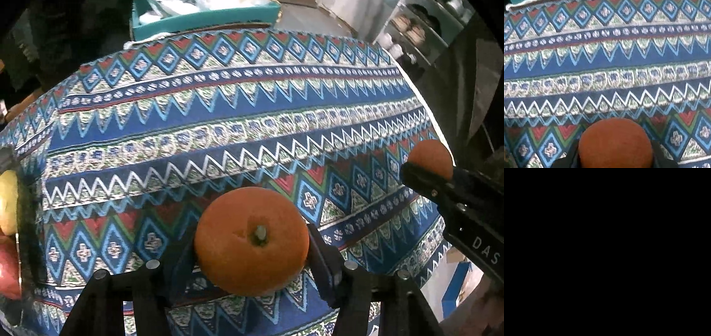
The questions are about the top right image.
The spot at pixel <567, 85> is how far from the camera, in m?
It's about 0.233 metres away.
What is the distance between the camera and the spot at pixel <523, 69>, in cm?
Approximately 25.1 centimetres.
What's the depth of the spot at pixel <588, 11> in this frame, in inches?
That's 11.1 inches.
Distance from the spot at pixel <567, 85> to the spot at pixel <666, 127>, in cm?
Roughly 13.5 centimetres.
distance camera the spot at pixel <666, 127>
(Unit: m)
I'd say 0.194 metres.
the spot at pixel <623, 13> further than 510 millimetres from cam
nope
